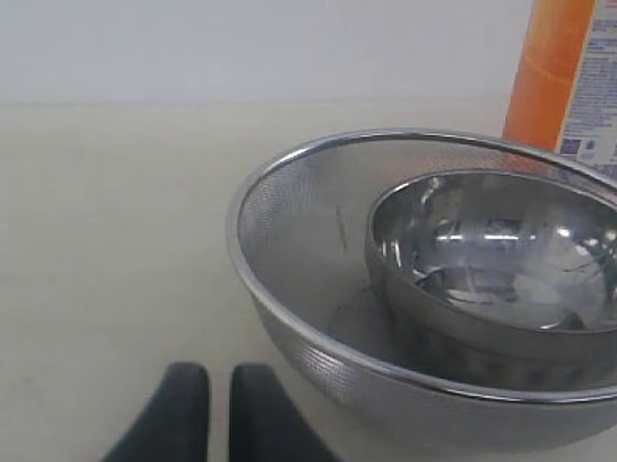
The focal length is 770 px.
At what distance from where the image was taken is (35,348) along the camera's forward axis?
39.0 centimetres

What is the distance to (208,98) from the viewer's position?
665 mm

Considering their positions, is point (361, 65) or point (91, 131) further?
point (361, 65)

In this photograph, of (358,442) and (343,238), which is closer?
(358,442)

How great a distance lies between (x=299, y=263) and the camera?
0.430m

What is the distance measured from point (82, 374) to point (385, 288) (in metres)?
0.155

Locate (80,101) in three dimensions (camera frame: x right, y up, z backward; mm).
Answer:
(-192, 109, -638)

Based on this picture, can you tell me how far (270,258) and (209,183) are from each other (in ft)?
0.524

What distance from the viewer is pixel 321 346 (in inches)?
11.51

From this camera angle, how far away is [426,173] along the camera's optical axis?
45.9 cm

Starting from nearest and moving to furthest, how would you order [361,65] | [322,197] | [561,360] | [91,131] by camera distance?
[561,360], [322,197], [91,131], [361,65]

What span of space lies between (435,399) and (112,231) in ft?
0.884

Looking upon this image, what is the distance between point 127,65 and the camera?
631mm

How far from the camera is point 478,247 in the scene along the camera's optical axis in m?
0.434

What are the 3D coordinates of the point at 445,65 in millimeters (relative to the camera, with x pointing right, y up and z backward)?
(120, 147, -704)

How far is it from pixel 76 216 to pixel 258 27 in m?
0.241

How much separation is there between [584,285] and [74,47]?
0.421 metres

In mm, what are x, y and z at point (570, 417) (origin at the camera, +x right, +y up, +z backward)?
(96, -69, -299)

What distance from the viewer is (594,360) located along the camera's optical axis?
13.39 inches

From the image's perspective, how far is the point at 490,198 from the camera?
433mm

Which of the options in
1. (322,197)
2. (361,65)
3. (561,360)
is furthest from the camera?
(361,65)

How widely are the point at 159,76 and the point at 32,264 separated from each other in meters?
0.248

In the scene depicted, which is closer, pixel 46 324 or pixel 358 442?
pixel 358 442
